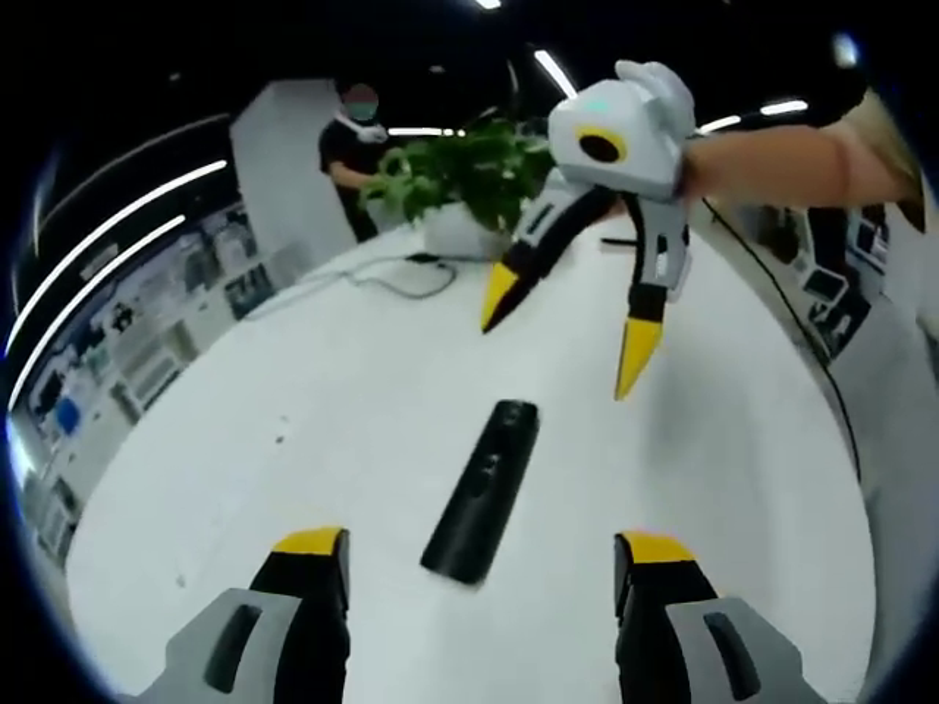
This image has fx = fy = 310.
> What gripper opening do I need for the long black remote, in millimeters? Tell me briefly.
About 39 millimetres, judging by the image.
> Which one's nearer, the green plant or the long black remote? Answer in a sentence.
The closer one is the long black remote.
